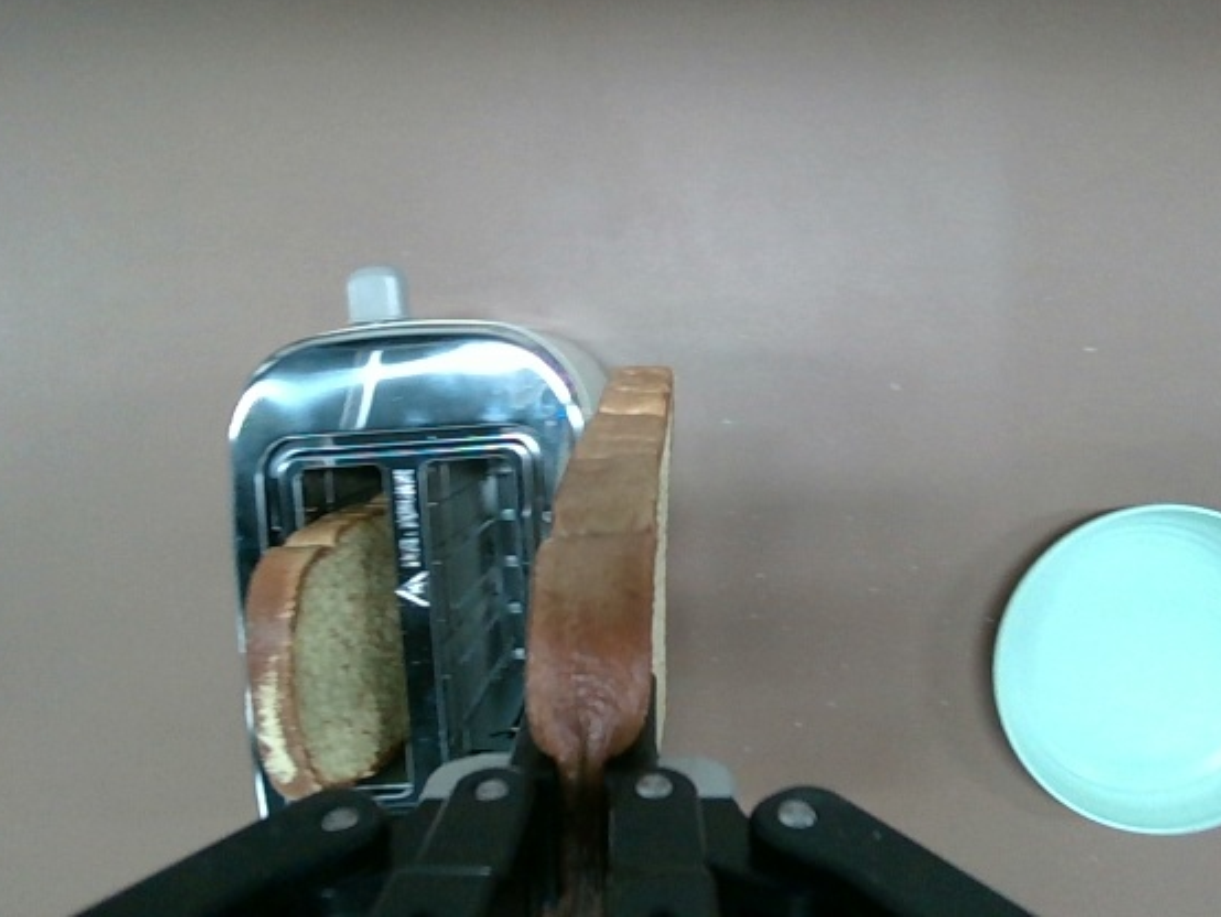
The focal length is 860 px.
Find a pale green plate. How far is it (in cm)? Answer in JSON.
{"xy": [1162, 666], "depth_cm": 51.9}
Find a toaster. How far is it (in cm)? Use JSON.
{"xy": [384, 389], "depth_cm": 34.5}
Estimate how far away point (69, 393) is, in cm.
53.5
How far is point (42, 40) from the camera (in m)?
0.527
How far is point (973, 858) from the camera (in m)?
0.532
